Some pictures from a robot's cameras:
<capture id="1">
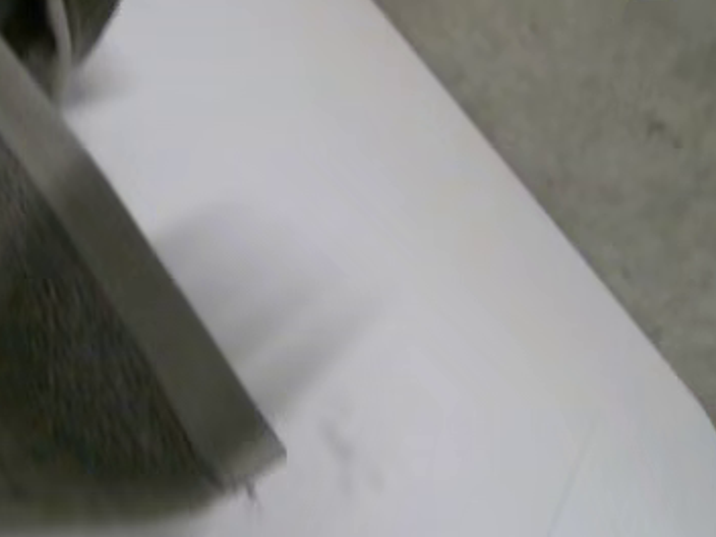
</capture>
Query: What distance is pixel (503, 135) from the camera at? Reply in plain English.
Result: Depth: 66.9 centimeters.
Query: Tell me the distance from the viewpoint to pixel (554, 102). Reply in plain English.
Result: 64.4 centimeters or so.
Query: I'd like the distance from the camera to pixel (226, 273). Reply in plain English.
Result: 35.1 centimeters from the camera.
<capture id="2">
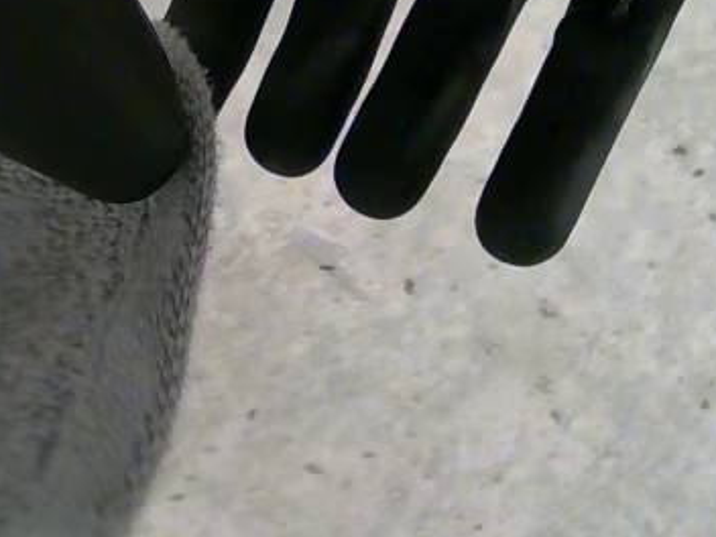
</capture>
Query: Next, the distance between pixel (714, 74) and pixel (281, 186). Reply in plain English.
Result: About 39.2 centimeters, straight-line.
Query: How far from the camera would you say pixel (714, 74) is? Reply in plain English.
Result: It's about 71.1 centimeters away.
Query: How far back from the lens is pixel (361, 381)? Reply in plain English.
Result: I'd estimate 59.1 centimeters.
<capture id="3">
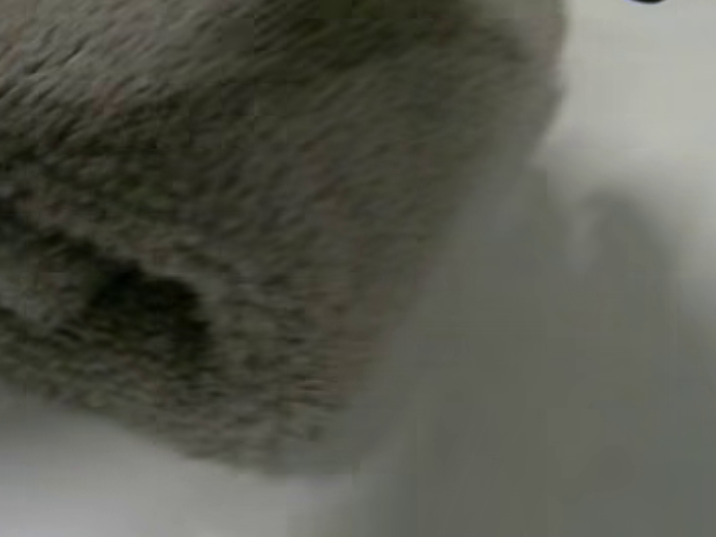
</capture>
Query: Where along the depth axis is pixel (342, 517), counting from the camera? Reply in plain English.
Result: Estimated at 11.8 centimeters.
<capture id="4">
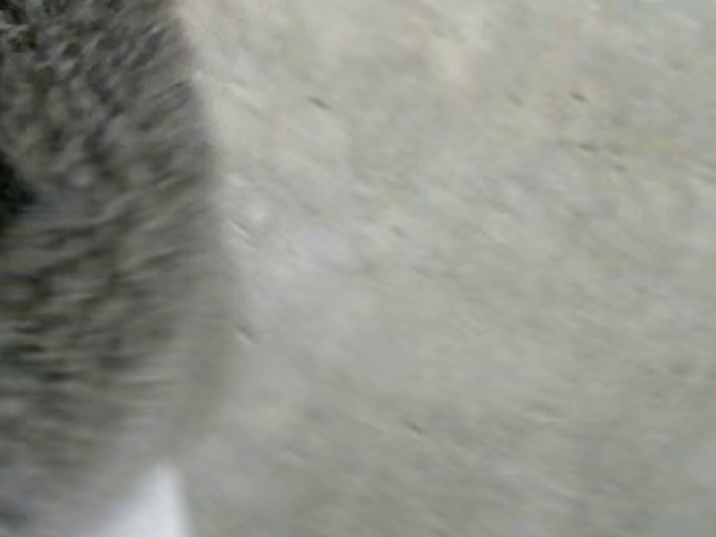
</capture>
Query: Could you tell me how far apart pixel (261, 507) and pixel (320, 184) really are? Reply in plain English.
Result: 27.3 centimeters
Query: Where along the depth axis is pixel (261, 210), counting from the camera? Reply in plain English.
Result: It's 54.0 centimeters away.
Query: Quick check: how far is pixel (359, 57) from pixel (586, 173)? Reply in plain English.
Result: I get 20.1 centimeters.
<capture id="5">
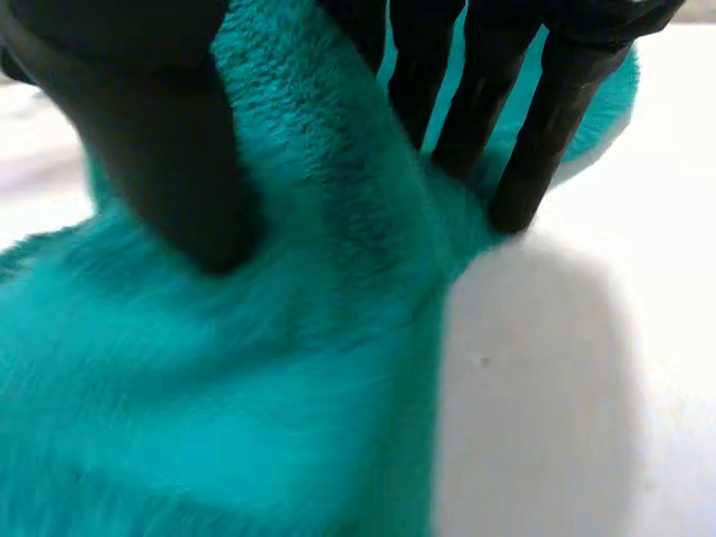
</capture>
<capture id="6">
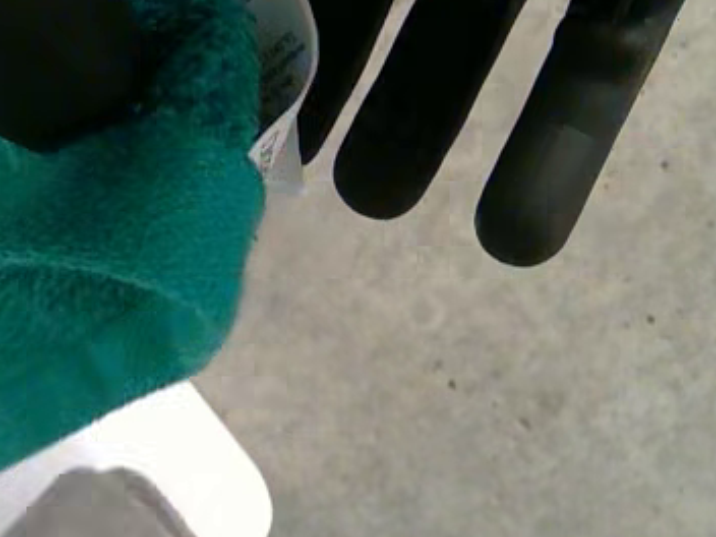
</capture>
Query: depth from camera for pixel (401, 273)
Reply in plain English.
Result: Depth: 72.7 centimeters.
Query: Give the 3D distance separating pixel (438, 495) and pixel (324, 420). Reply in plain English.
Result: Looks like 13.0 centimeters.
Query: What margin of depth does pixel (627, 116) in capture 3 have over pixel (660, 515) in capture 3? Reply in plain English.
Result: Depth difference is 12.8 centimeters.
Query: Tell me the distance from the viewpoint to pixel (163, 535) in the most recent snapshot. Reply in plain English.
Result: Estimated at 50.7 centimeters.
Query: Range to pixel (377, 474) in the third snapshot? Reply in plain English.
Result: Looks like 12.5 centimeters.
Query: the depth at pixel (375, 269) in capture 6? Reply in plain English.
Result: Pixel (375, 269) in capture 6 sits about 72.9 centimeters away.
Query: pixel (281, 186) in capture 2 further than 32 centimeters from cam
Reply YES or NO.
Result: YES
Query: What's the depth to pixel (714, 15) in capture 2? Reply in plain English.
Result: Depth: 72.6 centimeters.
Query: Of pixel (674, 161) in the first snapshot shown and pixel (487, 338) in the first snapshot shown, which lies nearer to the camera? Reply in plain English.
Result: Pixel (487, 338) in the first snapshot shown sits closer.
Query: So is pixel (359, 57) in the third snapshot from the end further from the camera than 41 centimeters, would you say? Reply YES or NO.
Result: YES
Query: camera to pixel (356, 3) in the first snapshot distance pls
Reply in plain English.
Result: Close to 64.2 centimeters.
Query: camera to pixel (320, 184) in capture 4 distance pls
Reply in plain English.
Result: Looks like 54.6 centimeters.
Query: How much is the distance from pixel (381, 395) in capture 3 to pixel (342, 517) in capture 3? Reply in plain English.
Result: About 2.7 centimeters, straight-line.
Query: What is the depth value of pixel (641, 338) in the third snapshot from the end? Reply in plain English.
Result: Somewhere near 68.9 centimeters.
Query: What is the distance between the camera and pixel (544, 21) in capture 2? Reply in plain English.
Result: I'd say 69.2 centimeters.
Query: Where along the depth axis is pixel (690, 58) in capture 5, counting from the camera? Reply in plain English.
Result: That's 37.8 centimeters.
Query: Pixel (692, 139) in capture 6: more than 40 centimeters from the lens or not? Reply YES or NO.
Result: YES
